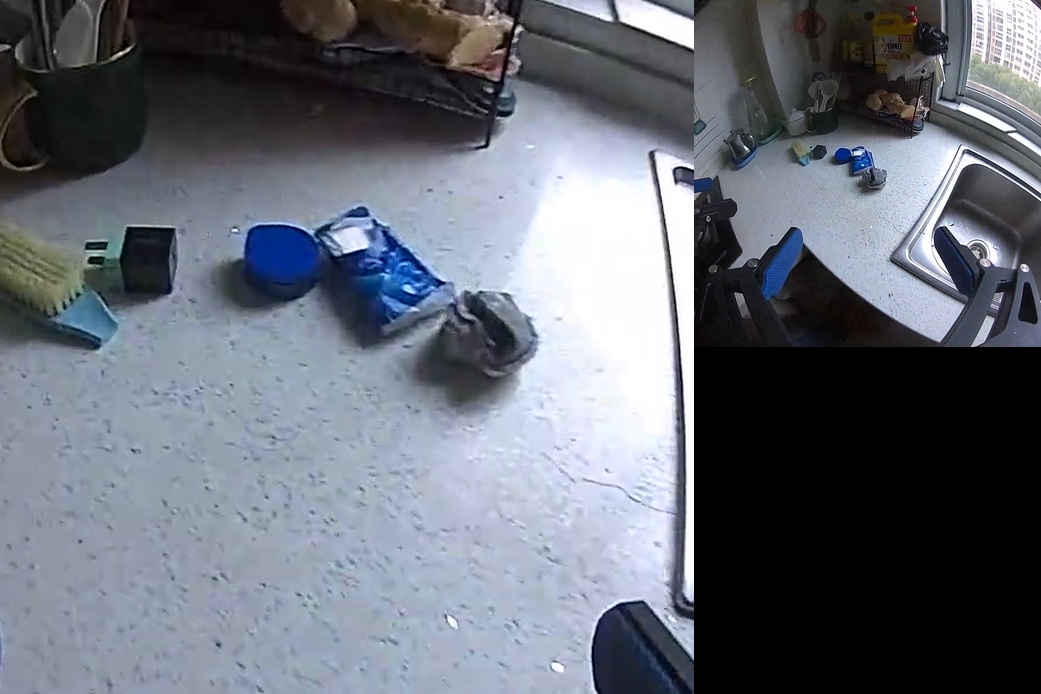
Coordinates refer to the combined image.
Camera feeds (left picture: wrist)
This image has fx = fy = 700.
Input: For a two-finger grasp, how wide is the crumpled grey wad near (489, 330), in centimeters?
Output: roughly 4.8 cm
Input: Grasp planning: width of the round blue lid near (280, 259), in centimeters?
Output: roughly 4.3 cm
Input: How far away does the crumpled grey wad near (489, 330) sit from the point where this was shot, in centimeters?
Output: roughly 33.3 cm
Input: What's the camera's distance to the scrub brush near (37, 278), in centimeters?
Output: roughly 33.6 cm
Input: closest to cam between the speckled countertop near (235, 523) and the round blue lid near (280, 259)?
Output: the speckled countertop
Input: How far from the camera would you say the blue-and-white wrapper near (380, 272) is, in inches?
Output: roughly 14.1 in
